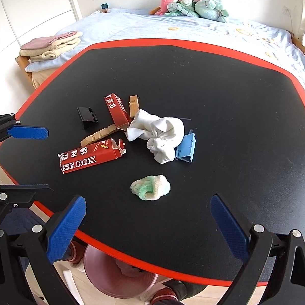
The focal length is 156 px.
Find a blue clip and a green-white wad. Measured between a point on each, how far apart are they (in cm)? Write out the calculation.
Blue clip: at (186, 147), depth ≈ 16.8 cm
Green-white wad: at (151, 186), depth ≈ 14.6 cm
Gap across the image ≈ 5.5 cm
Depth gap = 16.8 - 14.6 = 2.2 cm
Distance = √(gap across the image² + depth gap²) = √(5.5² + 2.2²) = 5.9 cm
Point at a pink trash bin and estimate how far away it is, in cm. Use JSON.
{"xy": [119, 275], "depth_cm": 42.6}
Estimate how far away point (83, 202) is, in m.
0.106
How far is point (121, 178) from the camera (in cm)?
17.3
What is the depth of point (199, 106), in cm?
21.6
